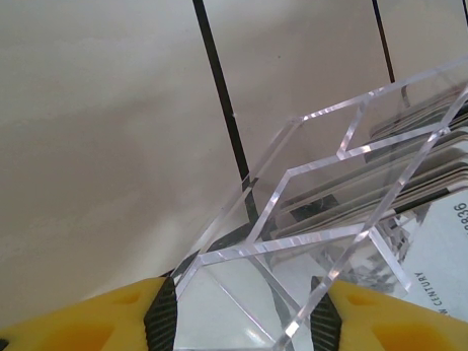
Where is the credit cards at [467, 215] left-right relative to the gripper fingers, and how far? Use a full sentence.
Compared with the fingertips, the credit cards at [467, 215] sits off to the side by 52 millimeters to the right.
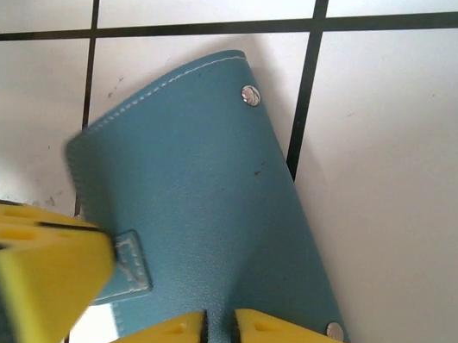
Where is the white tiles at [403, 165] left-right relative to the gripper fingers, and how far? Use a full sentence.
Compared with the fingertips, the white tiles at [403, 165] sits off to the side by 51 millimeters to the right.
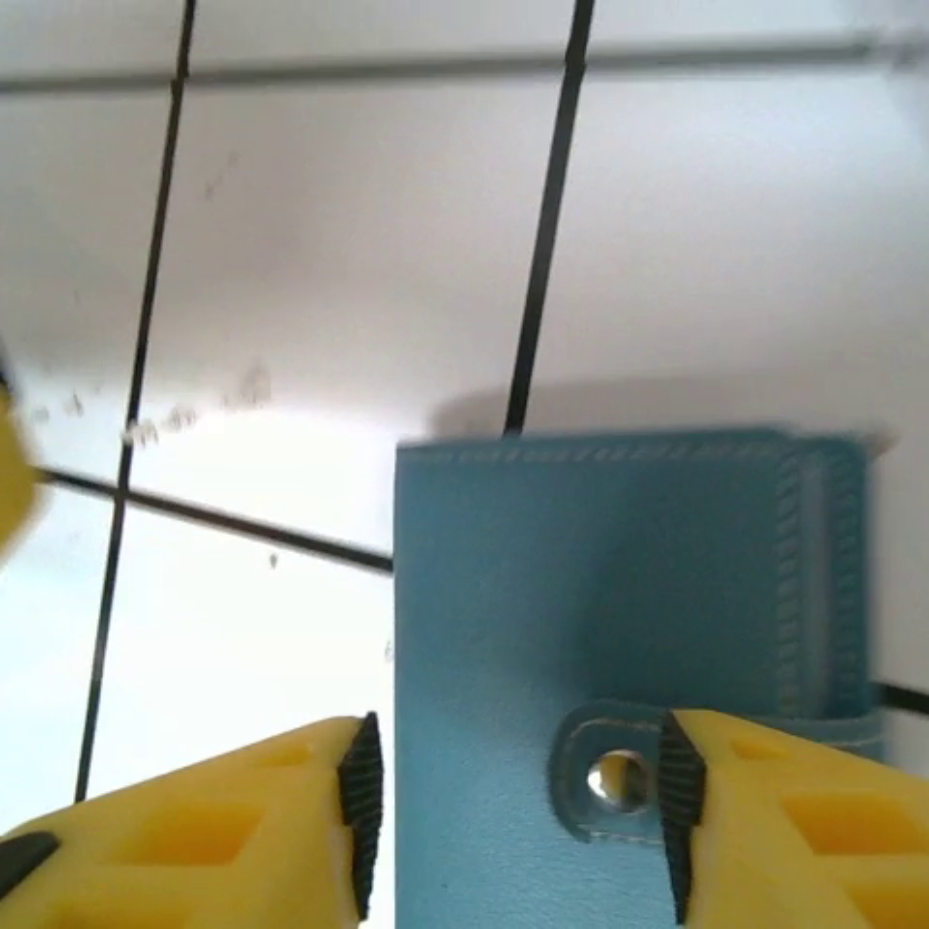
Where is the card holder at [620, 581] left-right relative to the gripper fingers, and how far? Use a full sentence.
Compared with the fingertips, the card holder at [620, 581] sits off to the side by 16 millimeters to the right.
